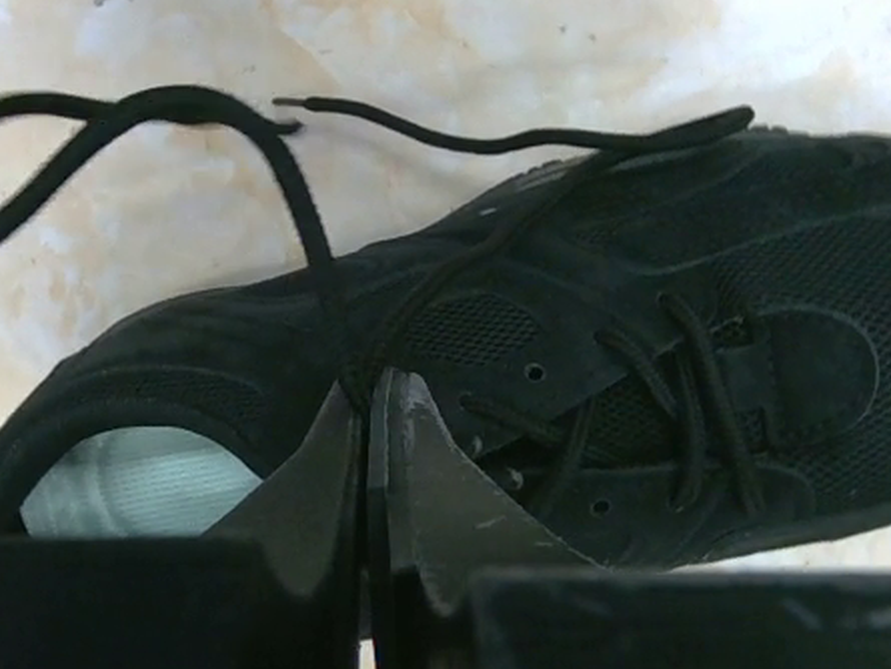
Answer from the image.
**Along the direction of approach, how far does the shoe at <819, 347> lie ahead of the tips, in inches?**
0.7 in

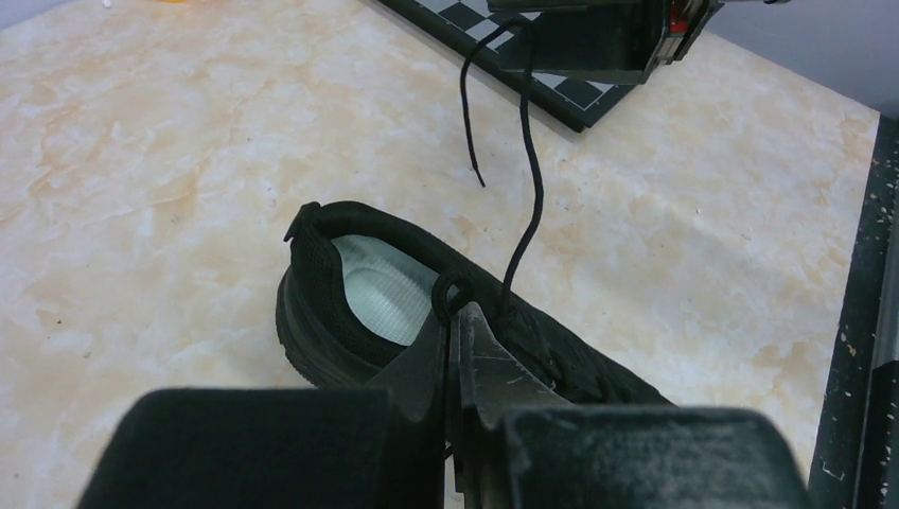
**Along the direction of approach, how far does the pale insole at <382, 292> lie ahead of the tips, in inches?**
2.0 in

